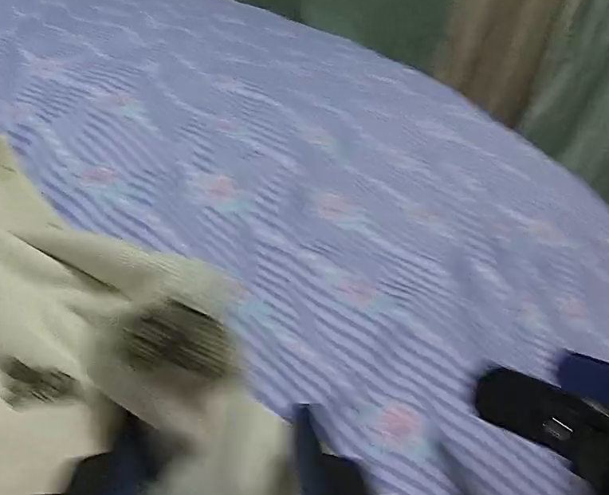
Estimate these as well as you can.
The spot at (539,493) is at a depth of 6.9 in.
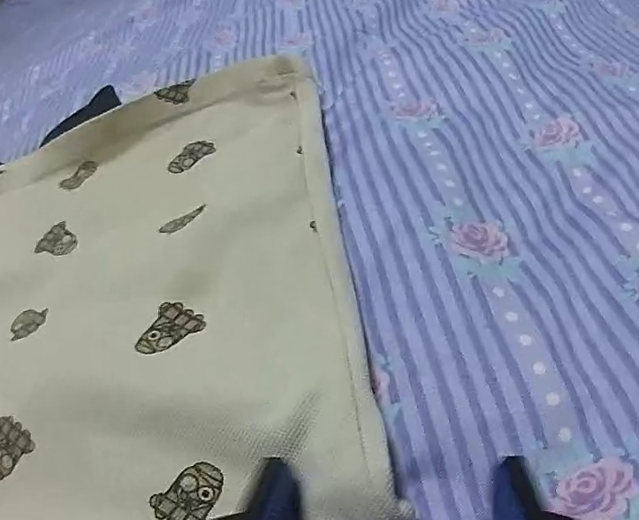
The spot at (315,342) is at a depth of 5.7 in.
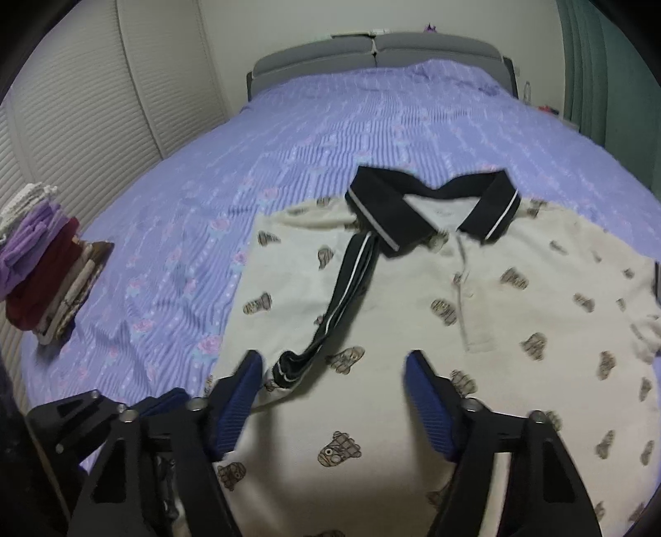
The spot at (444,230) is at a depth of 7.5 in.
